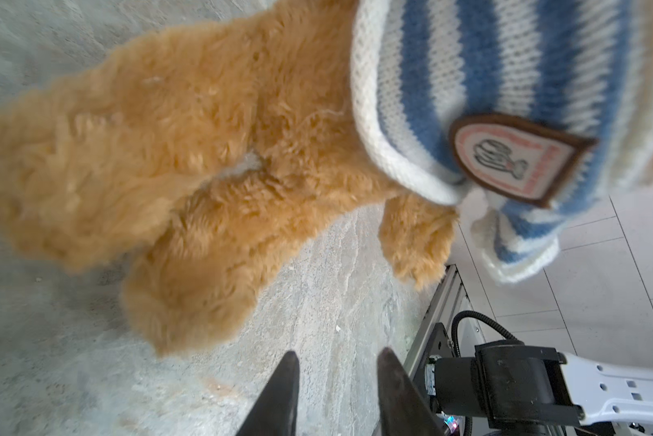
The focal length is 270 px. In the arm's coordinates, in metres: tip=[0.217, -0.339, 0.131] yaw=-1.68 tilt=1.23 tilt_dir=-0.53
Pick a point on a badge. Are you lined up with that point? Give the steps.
Badge: at (515, 158)
Spot straight below the gripper: (175, 379)
Error right in the image ~ -0.007 m, after correcting for the viewing angle (in raw pixels, the point is right of the landing spot)
Error up in the image ~ 0.042 m
Image right, in the arm's axes = (cos(yaw), sin(yaw)) = (cos(-1.68), sin(-1.68)) = (-0.109, -0.994)
Image up, in the arm's axes = (-sin(yaw), cos(yaw)) = (0.994, -0.109)
Move = error right * image right + error up * image up = -0.007 * (-0.109, -0.994) + 0.042 * (0.994, -0.109) = (0.043, 0.002) m
Target = tip + move = (0.217, -0.339) + (0.043, 0.002) = (0.260, -0.337) m
Length of the move = sqrt(0.043**2 + 0.002**2) = 0.043 m
Lined up (within 0.02 m)? 0.043 >= 0.02, so no
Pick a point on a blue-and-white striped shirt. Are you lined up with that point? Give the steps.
Blue-and-white striped shirt: at (489, 52)
Spot straight below the gripper: (175, 379)
Error right in the image ~ -0.027 m, after correcting for the viewing angle (in raw pixels, the point is right of the landing spot)
Error up in the image ~ 0.057 m
Image right, in the arm's axes = (cos(yaw), sin(yaw)) = (cos(-1.68), sin(-1.68)) = (-0.109, -0.994)
Image up, in the arm's axes = (-sin(yaw), cos(yaw)) = (0.994, -0.109)
Move = error right * image right + error up * image up = -0.027 * (-0.109, -0.994) + 0.057 * (0.994, -0.109) = (0.060, 0.021) m
Target = tip + move = (0.217, -0.339) + (0.060, 0.021) = (0.277, -0.318) m
Length of the move = sqrt(0.060**2 + 0.021**2) = 0.064 m
Lined up (within 0.02 m)? 0.064 >= 0.02, so no
